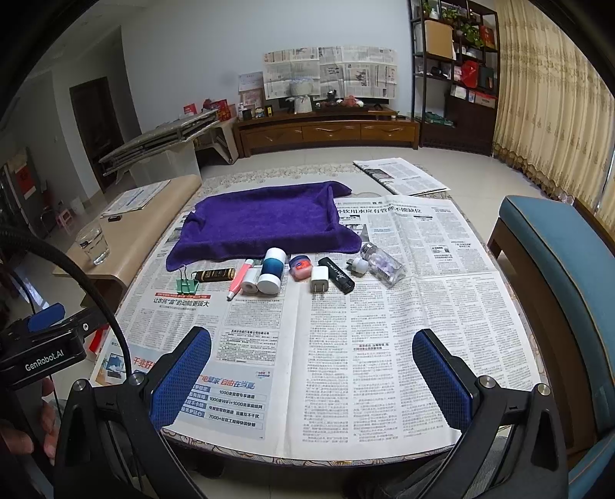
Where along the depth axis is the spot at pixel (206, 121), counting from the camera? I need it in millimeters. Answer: 1487
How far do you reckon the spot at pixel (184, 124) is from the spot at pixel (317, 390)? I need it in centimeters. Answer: 158.9
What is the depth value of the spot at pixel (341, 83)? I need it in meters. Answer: 1.770
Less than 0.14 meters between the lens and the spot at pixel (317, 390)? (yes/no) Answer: No.
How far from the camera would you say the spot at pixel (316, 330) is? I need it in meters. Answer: 0.322
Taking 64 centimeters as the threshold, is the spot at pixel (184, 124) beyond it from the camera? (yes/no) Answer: Yes.
